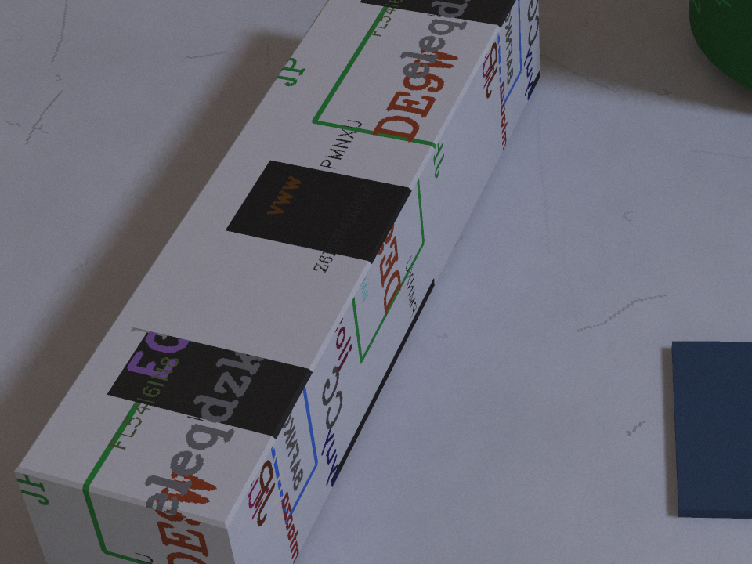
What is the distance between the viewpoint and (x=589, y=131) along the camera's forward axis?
0.466 m

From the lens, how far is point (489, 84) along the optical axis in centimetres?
43.8

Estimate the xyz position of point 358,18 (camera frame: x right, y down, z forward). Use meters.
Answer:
(-0.004, -0.066, 0.444)

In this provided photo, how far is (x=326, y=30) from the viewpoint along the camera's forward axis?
0.441 m

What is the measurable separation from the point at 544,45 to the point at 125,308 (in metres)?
0.171

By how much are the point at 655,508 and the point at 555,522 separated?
22 millimetres

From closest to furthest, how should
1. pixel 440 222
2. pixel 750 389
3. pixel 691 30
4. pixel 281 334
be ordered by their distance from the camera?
pixel 281 334 < pixel 750 389 < pixel 440 222 < pixel 691 30

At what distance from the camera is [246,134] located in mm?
415

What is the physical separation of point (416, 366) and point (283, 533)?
0.065 m

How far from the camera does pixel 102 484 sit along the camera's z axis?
0.342 metres

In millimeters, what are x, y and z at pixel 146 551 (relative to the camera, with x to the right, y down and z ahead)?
(-45, 53, 349)

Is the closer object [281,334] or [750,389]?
[281,334]

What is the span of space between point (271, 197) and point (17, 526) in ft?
0.302

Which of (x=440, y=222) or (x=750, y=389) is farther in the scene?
(x=440, y=222)

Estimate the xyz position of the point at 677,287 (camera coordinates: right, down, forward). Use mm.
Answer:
(72, 1, 422)

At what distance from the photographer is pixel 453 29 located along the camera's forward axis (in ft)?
1.434

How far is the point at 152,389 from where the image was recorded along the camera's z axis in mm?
359

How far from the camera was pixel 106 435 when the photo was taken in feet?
1.151

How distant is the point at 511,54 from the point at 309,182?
0.079m

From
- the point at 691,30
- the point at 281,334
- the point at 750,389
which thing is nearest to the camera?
the point at 281,334

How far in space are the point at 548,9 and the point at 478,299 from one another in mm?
118

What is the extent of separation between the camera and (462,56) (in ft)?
1.407

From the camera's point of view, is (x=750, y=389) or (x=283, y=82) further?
(x=283, y=82)
